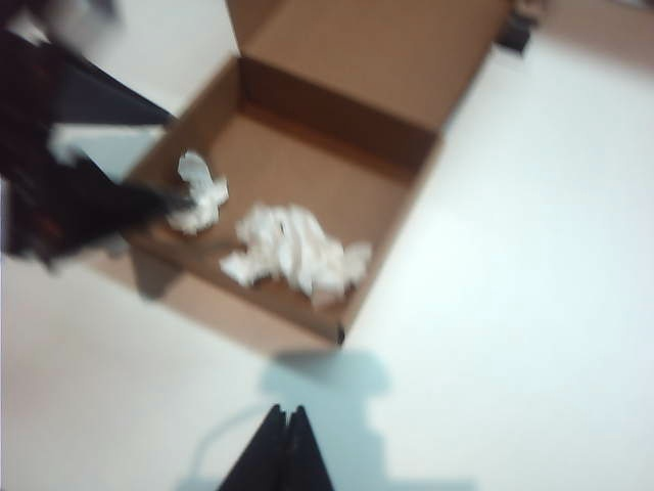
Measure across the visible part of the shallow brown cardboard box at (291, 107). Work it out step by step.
Actual span ≈ 20.1 cm
Opposite edges: (220, 72), (423, 173)
Span in the image = √((423 − 220)² + (173 − 72)²) = 227 px
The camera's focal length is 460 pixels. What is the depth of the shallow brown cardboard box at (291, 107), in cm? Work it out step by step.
Distance from the camera = focal length × actual span ÷ span in the image = 460 × 20.1 ÷ 227 = 40.7 cm
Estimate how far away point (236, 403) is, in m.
0.343
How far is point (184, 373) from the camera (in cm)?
35.3
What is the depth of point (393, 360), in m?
0.355
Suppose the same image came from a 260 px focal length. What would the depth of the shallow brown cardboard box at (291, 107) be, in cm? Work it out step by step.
Distance from the camera = focal length × actual span ÷ span in the image = 260 × 20.1 ÷ 227 = 23.0 cm
